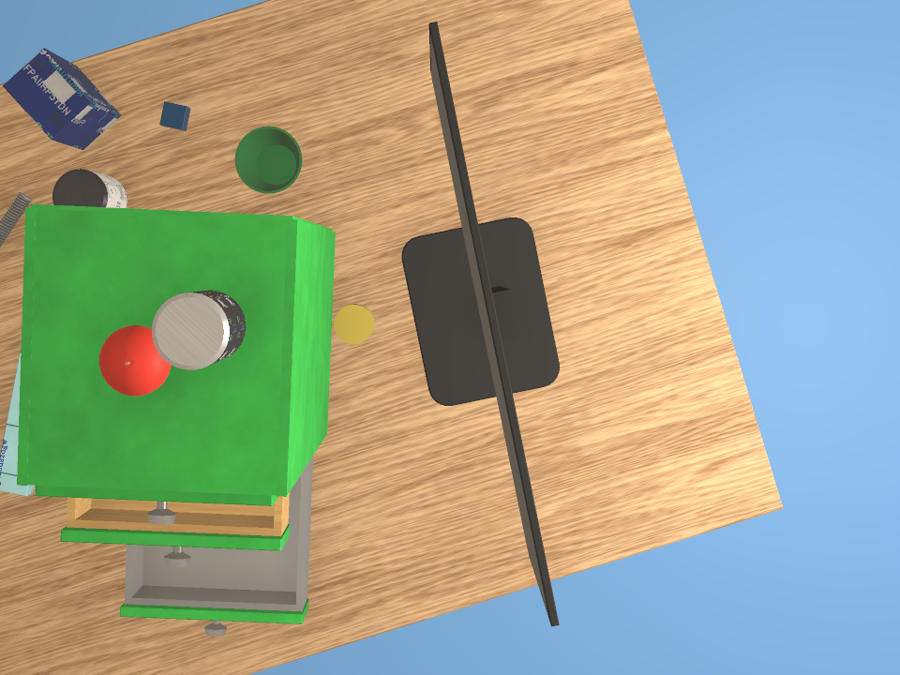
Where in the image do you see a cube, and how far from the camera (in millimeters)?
(174, 116), 1921 millimeters

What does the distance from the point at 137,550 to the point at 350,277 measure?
43.3 cm

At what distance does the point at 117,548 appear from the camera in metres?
1.98

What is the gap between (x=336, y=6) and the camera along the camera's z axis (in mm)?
1946

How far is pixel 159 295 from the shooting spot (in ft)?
4.68

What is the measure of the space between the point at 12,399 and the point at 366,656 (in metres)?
1.08

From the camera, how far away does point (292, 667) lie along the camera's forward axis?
2.81 metres

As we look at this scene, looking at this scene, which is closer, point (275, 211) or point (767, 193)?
point (275, 211)

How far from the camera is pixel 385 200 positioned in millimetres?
1958

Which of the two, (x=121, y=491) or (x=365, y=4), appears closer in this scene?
(x=121, y=491)

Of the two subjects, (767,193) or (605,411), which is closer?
(605,411)

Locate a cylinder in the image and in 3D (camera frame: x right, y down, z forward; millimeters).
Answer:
(353, 323), at (-120, -17, 1927)

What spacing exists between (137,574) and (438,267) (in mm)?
538

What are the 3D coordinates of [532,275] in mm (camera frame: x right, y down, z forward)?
(105, -79, 1954)

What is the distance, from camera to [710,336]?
1970mm

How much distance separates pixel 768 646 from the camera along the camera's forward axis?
110.70 inches

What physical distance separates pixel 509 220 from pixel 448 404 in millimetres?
246

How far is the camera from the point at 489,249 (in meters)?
1.95

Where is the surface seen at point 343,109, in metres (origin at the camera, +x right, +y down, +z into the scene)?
(-0.135, -0.289, 1.952)
